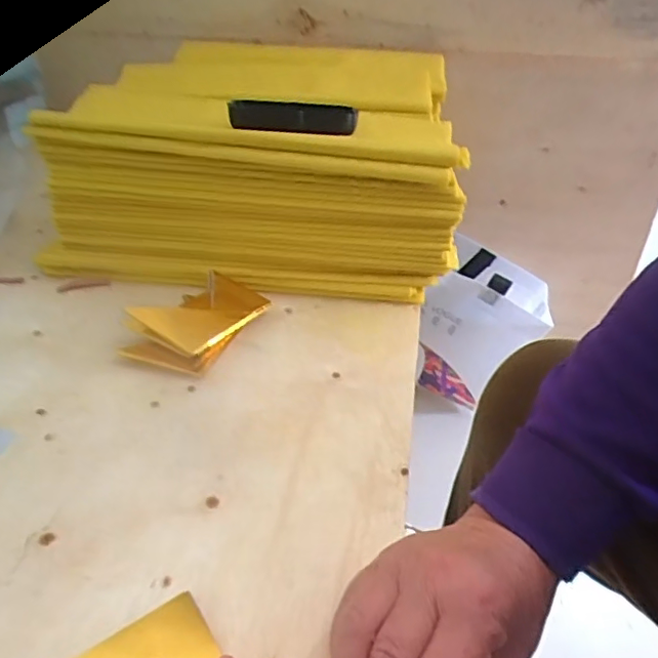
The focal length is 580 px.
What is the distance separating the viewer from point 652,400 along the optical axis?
11.50 inches

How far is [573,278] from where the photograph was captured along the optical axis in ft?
3.194

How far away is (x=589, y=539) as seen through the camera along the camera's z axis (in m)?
0.287

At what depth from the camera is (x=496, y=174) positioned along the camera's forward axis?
922mm

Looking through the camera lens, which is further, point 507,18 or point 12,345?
point 507,18

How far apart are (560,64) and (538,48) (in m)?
0.038

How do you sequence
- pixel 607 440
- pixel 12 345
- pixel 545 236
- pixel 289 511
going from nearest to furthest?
1. pixel 607 440
2. pixel 289 511
3. pixel 12 345
4. pixel 545 236

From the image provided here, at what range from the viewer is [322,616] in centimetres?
29.1

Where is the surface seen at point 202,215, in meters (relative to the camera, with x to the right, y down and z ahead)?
(-0.114, -0.102, 0.519)

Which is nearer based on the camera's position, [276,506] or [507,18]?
[276,506]

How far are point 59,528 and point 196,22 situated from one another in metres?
0.805

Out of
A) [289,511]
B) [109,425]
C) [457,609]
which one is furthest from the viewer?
[109,425]

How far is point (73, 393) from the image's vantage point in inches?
17.03

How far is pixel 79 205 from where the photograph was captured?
52.8 cm

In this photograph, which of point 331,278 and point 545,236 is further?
point 545,236

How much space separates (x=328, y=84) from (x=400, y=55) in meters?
0.122

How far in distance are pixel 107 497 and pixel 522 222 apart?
81.7cm

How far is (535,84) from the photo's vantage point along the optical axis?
84.9 cm

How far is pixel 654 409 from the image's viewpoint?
290 millimetres

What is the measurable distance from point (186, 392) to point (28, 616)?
17.7 cm

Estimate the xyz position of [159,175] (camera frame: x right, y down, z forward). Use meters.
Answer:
(-0.149, -0.135, 0.507)

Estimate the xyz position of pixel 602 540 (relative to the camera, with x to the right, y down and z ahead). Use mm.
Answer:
(137, 106, 289)

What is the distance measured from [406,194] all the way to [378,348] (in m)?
0.134
